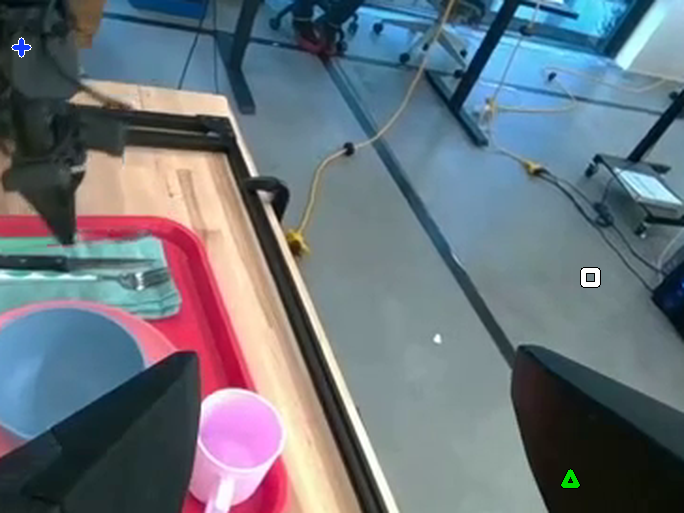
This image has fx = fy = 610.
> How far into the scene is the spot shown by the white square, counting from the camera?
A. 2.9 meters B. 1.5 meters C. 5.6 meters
A.
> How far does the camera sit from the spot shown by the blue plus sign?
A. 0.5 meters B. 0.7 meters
A.
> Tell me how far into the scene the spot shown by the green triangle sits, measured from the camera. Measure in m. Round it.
0.1 meters
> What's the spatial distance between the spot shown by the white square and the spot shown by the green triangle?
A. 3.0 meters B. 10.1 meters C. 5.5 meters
A.
